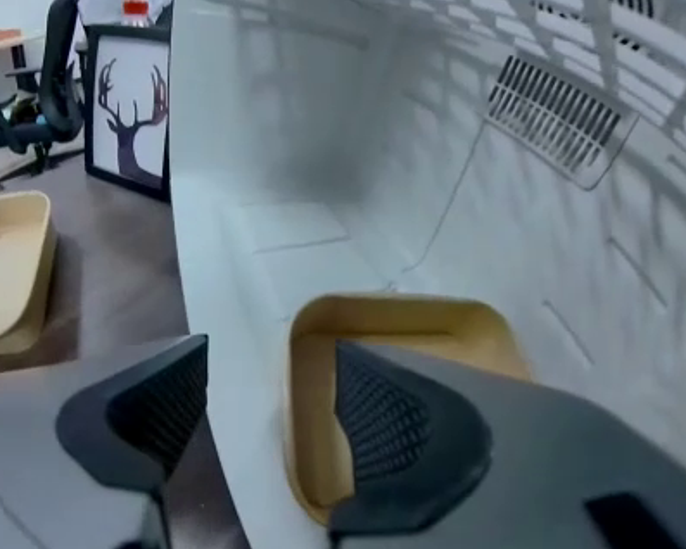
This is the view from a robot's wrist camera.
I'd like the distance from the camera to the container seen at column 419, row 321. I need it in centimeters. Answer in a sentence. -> From the lens, the container seen at column 419, row 321 is about 18.9cm away.
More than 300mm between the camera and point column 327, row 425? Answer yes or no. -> no
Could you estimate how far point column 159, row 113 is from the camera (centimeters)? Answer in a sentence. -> In camera coordinates, point column 159, row 113 has a depth of 20.4cm.
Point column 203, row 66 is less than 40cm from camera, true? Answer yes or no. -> yes
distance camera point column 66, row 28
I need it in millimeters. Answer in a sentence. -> The depth of point column 66, row 28 is 367mm.
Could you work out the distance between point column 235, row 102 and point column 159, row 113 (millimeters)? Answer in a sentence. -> The distance from point column 235, row 102 to point column 159, row 113 is 107mm.
